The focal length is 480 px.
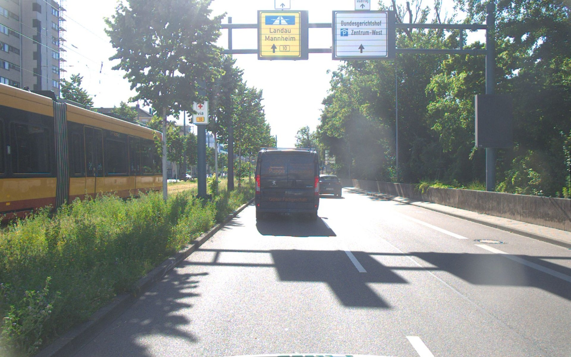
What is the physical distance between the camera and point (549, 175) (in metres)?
14.2

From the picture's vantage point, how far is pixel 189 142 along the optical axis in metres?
72.4

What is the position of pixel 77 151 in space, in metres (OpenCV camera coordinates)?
(-6.47, -0.70, 14.61)

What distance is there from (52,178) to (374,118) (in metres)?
27.4

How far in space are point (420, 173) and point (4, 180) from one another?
26036 millimetres

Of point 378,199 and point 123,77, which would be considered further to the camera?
point 378,199

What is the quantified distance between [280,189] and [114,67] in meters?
5.67

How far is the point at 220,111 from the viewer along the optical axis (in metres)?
22.1

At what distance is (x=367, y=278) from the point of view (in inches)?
274

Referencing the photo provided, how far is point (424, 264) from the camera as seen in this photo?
8280mm

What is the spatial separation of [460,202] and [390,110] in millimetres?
16704

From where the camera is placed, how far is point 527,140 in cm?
2346

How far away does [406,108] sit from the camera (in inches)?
1408

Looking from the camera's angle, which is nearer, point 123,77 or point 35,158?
point 35,158

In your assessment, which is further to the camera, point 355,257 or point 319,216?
point 319,216

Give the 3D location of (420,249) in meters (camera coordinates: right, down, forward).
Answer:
(2.61, 1.41, 9.62)

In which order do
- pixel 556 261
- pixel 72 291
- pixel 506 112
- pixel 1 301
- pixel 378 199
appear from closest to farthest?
pixel 1 301 → pixel 72 291 → pixel 556 261 → pixel 506 112 → pixel 378 199

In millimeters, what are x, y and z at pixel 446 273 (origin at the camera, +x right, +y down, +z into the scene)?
(2431, 1445, 7467)

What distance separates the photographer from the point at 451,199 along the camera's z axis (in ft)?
69.8

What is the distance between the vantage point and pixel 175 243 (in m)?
8.48

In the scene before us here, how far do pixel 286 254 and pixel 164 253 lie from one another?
2.31 meters

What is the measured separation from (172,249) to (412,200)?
18416 millimetres

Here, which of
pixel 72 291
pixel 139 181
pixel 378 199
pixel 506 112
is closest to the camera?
pixel 72 291
